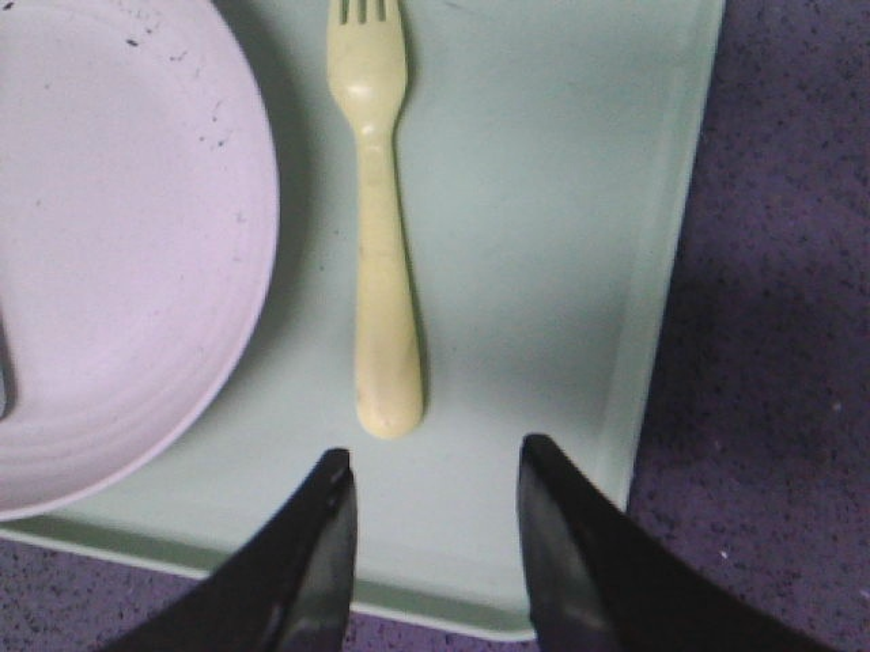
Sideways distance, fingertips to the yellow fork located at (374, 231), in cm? Left: 2.2 cm
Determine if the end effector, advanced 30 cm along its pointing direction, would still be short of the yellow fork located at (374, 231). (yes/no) No
